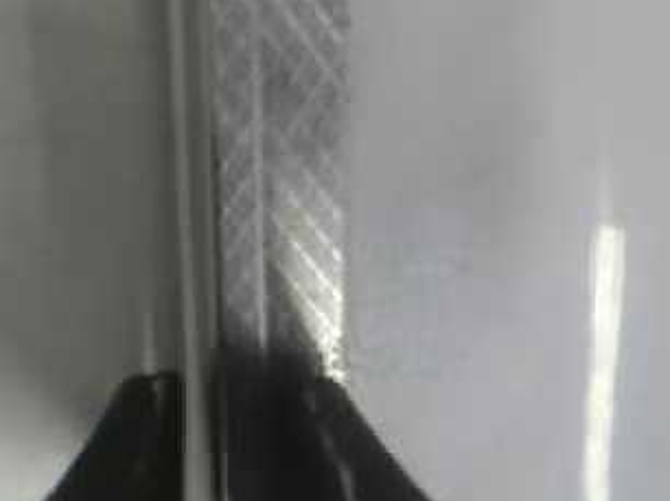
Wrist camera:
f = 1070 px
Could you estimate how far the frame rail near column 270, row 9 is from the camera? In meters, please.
0.103 meters from the camera.
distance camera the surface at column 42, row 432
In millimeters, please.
About 119 millimeters.
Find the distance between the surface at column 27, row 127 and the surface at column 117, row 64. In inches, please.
Roughly 0.4 inches.
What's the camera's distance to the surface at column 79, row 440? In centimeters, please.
The depth is 12.1 centimeters.
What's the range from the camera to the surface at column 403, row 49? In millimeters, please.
It's roughly 113 millimeters from the lens.
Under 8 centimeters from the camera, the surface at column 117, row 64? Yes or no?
no
